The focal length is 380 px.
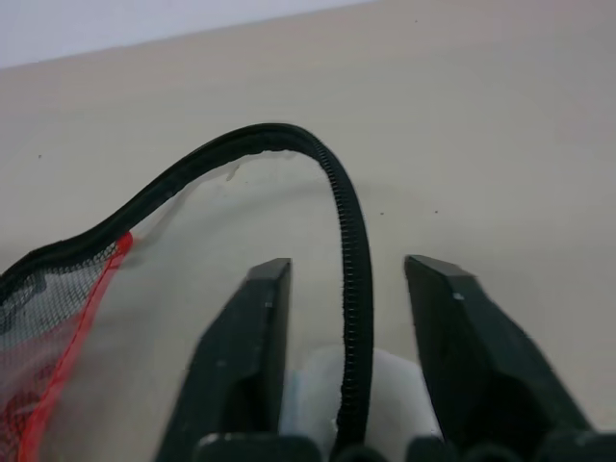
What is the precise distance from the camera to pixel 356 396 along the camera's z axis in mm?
83

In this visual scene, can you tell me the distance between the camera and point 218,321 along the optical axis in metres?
0.067

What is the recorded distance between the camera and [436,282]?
80mm

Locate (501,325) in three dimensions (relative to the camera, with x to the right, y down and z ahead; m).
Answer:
(0.035, 0.016, 0.066)

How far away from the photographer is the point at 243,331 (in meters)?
0.064

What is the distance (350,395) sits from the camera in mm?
83

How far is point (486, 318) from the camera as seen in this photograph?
0.067 m

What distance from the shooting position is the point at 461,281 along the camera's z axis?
2.99 inches

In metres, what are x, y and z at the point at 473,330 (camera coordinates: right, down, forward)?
(0.029, 0.017, 0.065)

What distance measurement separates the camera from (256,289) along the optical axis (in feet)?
0.246

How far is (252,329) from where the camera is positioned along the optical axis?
0.065m
